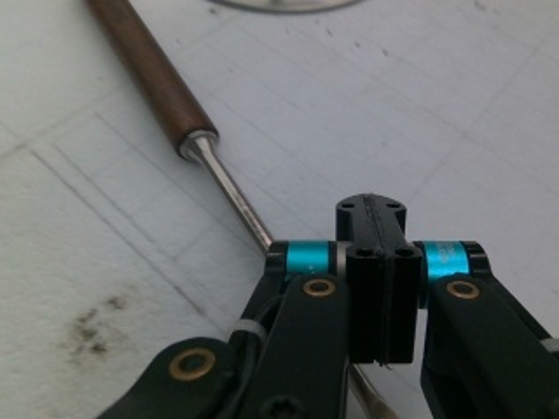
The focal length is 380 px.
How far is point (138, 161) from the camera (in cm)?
14.3
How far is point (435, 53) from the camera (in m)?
0.190
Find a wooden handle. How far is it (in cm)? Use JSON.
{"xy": [172, 100], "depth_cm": 14.1}
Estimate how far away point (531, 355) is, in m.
0.055
